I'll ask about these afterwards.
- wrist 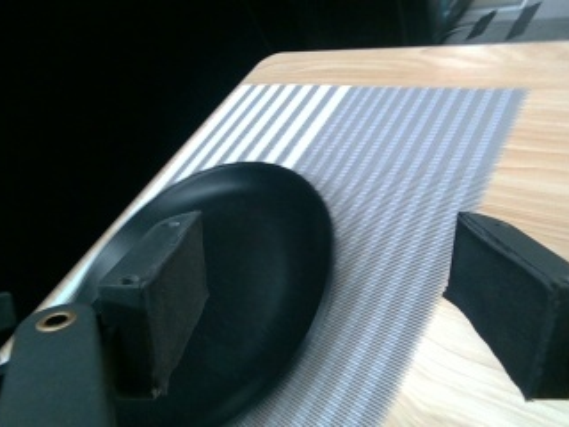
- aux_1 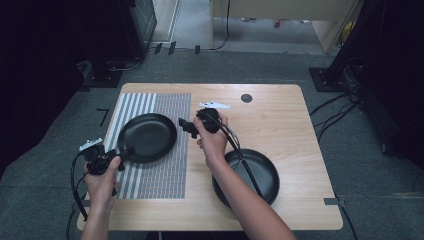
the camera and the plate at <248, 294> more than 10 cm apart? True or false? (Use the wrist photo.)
true
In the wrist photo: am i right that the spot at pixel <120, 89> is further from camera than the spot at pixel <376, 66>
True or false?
true
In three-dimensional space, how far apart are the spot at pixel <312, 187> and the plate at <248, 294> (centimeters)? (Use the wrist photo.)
Estimated: 8.5 cm.
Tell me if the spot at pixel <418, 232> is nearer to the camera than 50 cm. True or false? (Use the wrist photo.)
true
